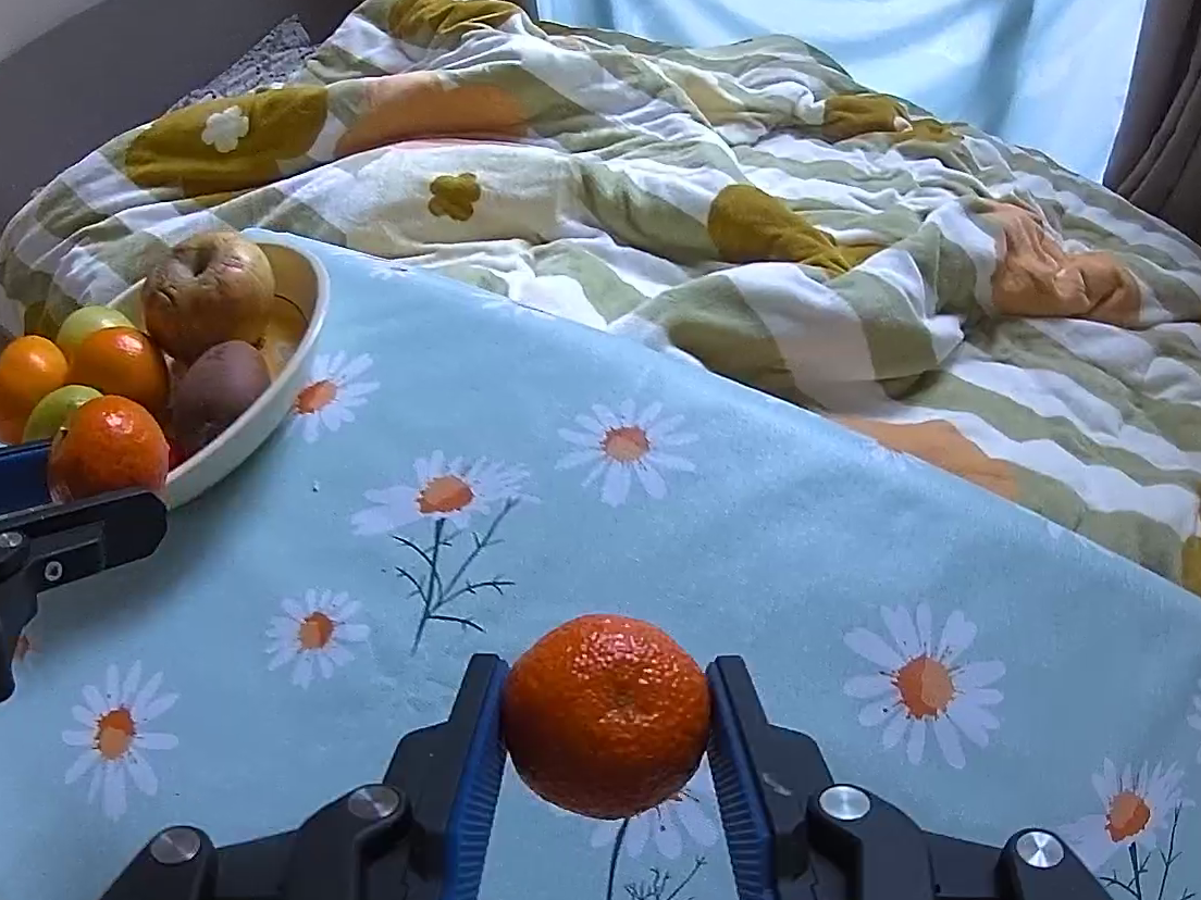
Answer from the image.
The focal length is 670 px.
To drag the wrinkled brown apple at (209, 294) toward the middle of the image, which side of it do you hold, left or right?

right

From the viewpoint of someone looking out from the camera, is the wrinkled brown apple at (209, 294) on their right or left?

left

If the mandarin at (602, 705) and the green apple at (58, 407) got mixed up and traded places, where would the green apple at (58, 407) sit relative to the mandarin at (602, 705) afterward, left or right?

right

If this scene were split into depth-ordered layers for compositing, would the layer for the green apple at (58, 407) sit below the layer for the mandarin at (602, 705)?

yes

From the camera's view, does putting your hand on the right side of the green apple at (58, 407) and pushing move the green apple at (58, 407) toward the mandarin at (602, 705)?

no

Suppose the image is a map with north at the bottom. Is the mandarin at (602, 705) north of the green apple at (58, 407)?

yes

